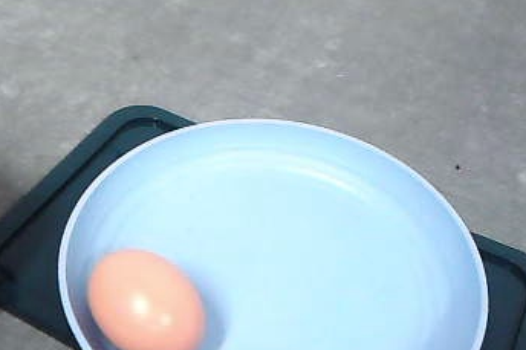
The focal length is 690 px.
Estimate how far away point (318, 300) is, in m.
0.338
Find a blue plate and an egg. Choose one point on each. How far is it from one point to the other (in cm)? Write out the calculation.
Blue plate: at (337, 272), depth: about 34.9 cm
Egg: at (147, 306), depth: about 28.9 cm
Offset in the image plane: about 9.1 cm
Depth offset = 34.9 - 28.9 = 6.0 cm
Straight-line distance = sqrt(offset in the image plane^2 + depth offset^2) = sqrt(9.1^2 + 6.0^2) = 10.9 cm
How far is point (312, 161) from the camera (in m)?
0.390
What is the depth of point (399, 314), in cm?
33.2
